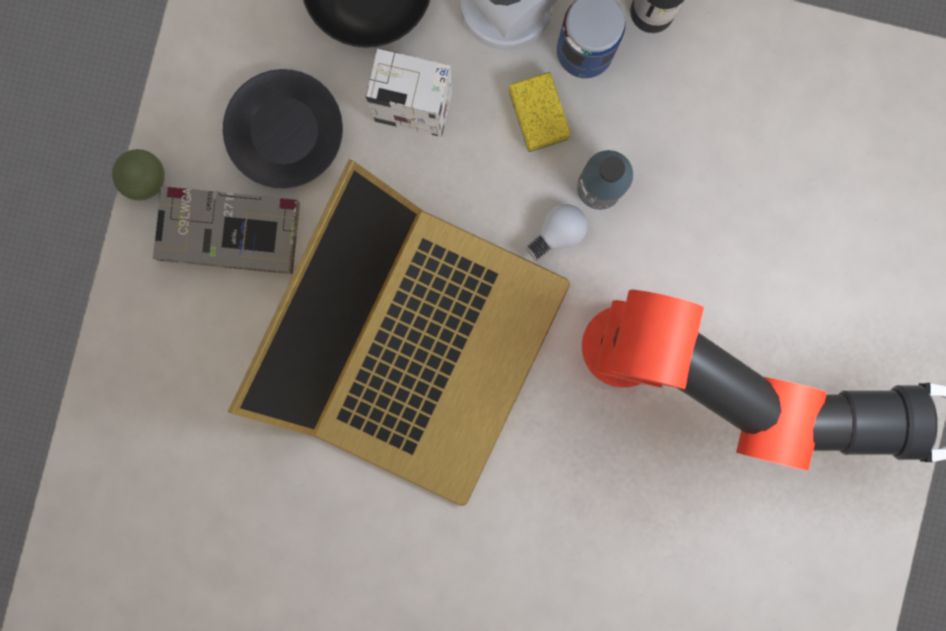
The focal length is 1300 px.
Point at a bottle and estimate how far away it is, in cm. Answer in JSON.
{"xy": [604, 179], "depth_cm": 158.9}
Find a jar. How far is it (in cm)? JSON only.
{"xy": [590, 36], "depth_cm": 159.0}
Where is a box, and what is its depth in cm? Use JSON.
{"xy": [227, 230], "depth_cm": 169.2}
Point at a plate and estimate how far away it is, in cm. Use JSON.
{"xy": [282, 128], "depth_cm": 173.0}
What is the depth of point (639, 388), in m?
1.721
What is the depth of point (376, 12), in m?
1.738
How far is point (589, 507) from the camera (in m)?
1.714
